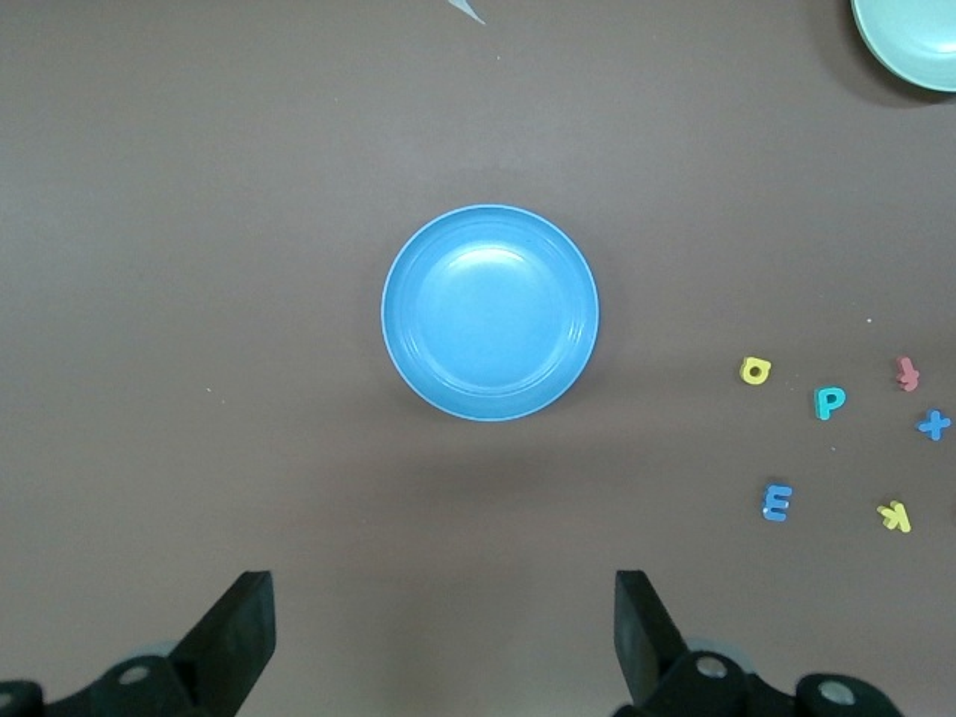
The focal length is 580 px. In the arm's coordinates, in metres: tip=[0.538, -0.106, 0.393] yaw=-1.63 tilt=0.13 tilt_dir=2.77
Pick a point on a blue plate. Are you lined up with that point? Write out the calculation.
Blue plate: at (489, 298)
Going straight down, the gripper lands at: (487, 343)
Gap right in the picture ~ 0.002 m
Gap up in the picture ~ 0.042 m
Picture right, in the arm's axes = (cos(yaw), sin(yaw)) = (cos(-1.63), sin(-1.63)) = (-0.059, -0.998)
Picture up, in the arm's axes = (-sin(yaw), cos(yaw)) = (0.998, -0.059)
Move = gap right * picture right + gap up * picture up = 0.002 * (-0.059, -0.998) + 0.042 * (0.998, -0.059) = (0.042, -0.004) m
Target = tip + move = (0.538, -0.106) + (0.042, -0.004) = (0.580, -0.110) m
Length of the move = sqrt(0.042**2 + (-0.004)**2) = 0.042 m
Lined up (within 0.02 m)? 0.042 >= 0.02, so no
